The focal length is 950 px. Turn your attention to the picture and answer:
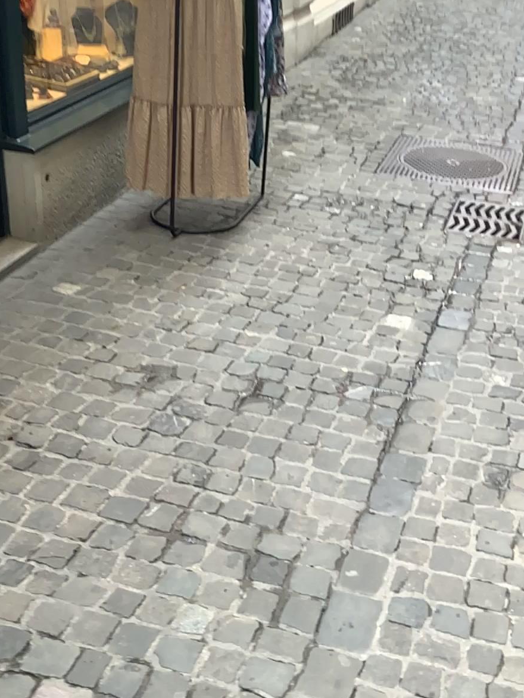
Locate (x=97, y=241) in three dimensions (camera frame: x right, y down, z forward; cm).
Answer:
(-74, -48, 427)

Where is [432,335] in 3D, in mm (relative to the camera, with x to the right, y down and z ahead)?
(649, -53, 3596)

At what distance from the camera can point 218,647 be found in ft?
7.20

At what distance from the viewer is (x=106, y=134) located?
14.1 ft

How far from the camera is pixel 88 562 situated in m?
2.42

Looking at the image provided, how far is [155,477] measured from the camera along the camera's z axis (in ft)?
8.97

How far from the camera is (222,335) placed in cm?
350

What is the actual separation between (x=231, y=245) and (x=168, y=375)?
1.13m

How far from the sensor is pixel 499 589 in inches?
93.2

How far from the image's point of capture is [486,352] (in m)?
3.50

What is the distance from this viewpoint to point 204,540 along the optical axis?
2.51m

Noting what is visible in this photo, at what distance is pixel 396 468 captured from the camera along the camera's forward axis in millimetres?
2840

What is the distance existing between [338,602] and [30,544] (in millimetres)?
781

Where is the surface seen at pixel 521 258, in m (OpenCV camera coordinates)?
(1.18, -0.41, 4.23)

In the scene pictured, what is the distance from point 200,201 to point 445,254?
1144mm

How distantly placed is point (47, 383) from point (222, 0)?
6.08 ft
